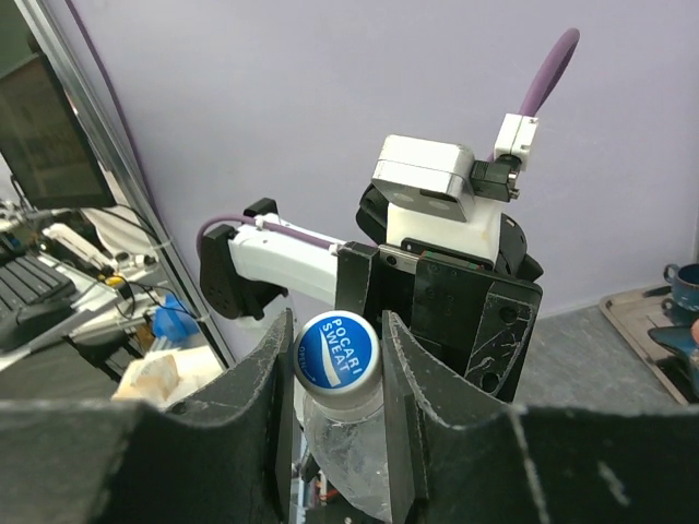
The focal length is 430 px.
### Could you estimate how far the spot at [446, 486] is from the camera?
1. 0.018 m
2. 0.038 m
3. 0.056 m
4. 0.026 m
3. 0.056 m

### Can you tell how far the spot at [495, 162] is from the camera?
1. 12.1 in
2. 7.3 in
2. 7.3 in

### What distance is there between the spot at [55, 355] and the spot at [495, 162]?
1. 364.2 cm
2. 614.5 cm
1. 364.2 cm

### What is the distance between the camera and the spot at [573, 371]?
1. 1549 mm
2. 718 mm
2. 718 mm

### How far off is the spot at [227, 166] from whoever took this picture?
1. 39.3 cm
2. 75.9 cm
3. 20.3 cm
2. 75.9 cm

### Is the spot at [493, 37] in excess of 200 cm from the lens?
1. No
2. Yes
1. No

